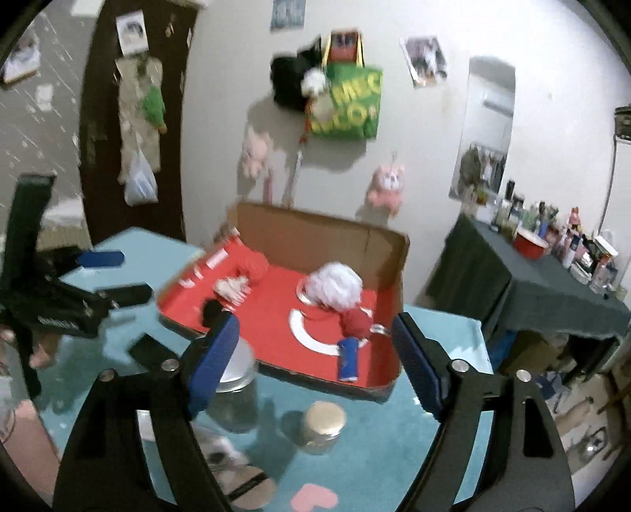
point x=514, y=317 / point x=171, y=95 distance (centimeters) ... 211
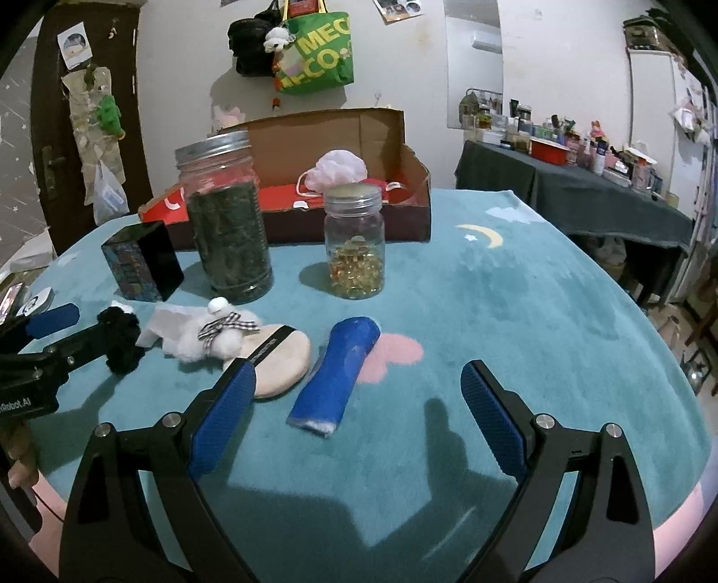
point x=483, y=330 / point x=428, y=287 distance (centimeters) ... 6
